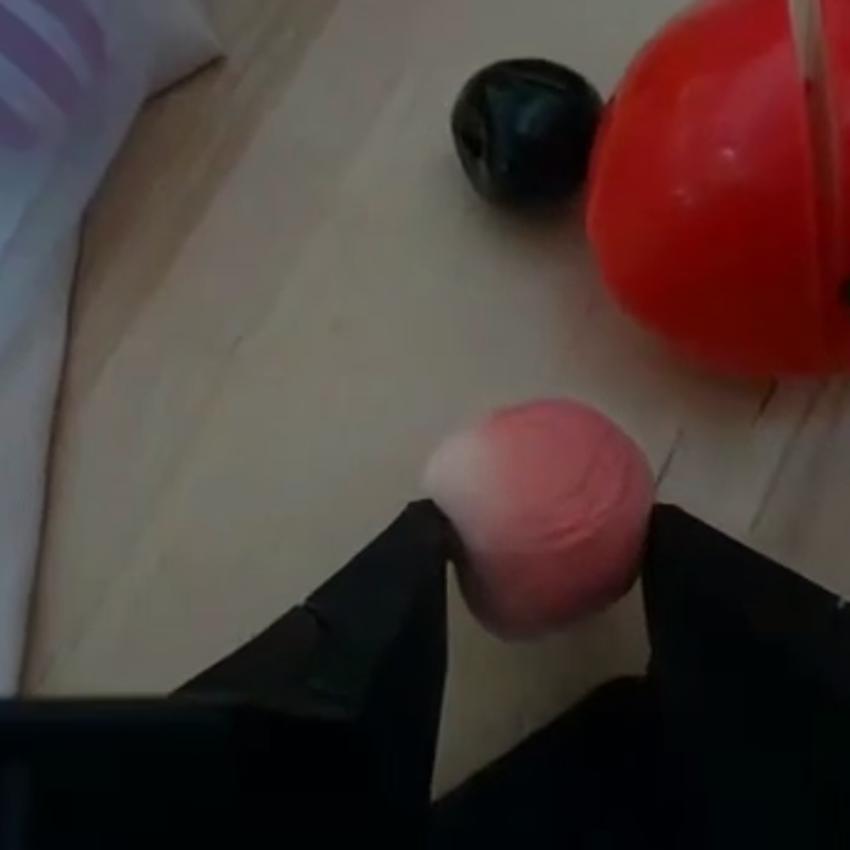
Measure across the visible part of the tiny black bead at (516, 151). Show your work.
True span: about 2.3 cm
Opposite edges: (502, 206), (540, 60)
Apparent span = sqrt((540 - 502)^2 + (206 - 60)^2) = 151 px
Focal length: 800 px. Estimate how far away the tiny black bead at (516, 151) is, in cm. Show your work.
Distance from the camera = focal length * true span / apparent span = 800 * 2.3 / 151 = 12.2 cm
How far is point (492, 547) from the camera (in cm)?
10.1
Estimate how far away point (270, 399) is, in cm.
13.6
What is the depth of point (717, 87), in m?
0.096
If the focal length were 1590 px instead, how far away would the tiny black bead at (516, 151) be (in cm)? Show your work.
Distance from the camera = focal length * true span / apparent span = 1590 * 2.3 / 151 = 24.2 cm
